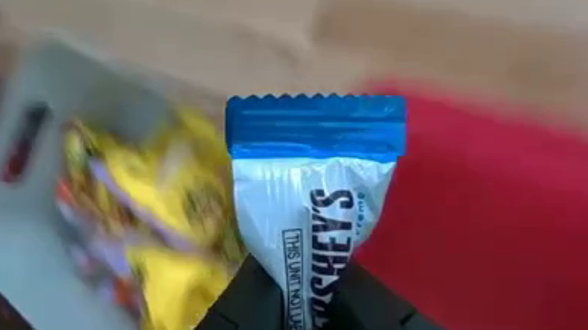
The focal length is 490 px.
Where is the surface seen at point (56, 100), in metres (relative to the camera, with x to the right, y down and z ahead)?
(-0.146, -0.040, 0.293)

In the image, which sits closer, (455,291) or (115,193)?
(455,291)

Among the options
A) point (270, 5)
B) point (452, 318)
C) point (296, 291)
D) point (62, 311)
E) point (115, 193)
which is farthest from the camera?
point (270, 5)

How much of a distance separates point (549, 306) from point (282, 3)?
0.21 metres

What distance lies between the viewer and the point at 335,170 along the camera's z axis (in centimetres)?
8.3

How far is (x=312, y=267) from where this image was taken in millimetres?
84

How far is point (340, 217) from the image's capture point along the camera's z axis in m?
0.08

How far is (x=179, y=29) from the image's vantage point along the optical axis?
0.33 m

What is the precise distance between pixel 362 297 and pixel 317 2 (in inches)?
9.33

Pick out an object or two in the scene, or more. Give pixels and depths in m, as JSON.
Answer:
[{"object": "blue-and-white bar", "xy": [311, 217], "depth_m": 0.084}]

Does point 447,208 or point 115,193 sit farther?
point 115,193

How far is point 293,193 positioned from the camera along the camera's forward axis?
84mm

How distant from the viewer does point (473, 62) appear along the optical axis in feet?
0.80

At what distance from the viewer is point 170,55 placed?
33.0 centimetres

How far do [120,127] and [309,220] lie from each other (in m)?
0.27

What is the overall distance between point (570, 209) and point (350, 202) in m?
0.17

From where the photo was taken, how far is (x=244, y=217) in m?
0.08

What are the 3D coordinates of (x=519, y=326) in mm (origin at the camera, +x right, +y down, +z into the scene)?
(98, 71, 218)
